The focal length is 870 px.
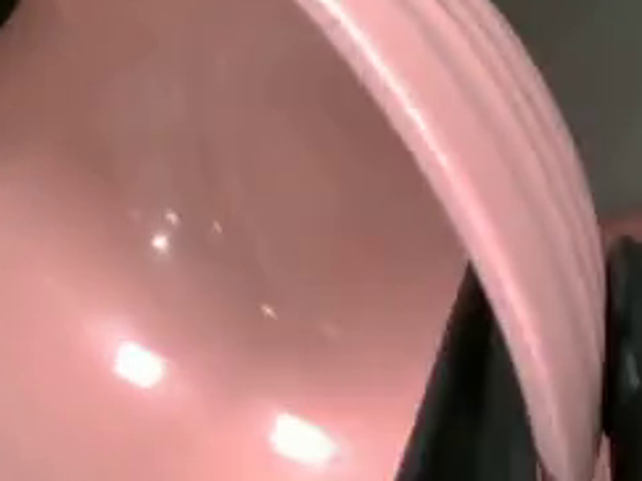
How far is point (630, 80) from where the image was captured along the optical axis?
1.743 feet

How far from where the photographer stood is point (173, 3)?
0.155 metres

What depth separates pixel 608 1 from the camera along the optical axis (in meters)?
0.596

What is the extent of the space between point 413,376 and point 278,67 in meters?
0.061

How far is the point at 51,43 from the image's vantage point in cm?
16.4

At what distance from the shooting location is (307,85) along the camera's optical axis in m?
0.156

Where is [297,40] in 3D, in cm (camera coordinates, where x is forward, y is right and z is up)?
(15.1, -0.3, 3.4)

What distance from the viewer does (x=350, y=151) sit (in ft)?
0.519

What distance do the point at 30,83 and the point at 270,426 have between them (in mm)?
78

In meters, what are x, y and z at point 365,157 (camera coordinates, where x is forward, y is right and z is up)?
(0.156, 0.009, 0.015)

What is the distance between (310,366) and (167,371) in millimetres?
30

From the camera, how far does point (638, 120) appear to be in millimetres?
503

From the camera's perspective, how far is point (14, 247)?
0.179 m

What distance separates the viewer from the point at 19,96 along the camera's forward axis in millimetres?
170

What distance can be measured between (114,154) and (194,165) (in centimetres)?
1.5

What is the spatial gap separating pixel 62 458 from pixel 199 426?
2.6 cm

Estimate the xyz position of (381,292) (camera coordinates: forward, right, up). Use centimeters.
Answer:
(16.4, 1.2, -1.0)
